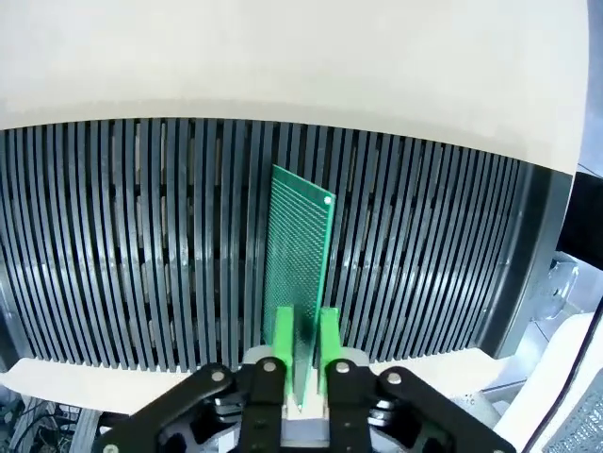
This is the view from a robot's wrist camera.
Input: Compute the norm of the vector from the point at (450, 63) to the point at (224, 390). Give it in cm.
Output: Approximately 24.8 cm
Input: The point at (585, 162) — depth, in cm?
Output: Approximately 122.9 cm
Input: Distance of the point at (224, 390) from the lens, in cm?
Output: Approximately 9.2 cm
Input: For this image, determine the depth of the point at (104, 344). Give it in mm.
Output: Approximately 213 mm
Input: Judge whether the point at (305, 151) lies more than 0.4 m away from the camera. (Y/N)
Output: N
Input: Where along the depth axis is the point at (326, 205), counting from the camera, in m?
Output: Approximately 0.122 m
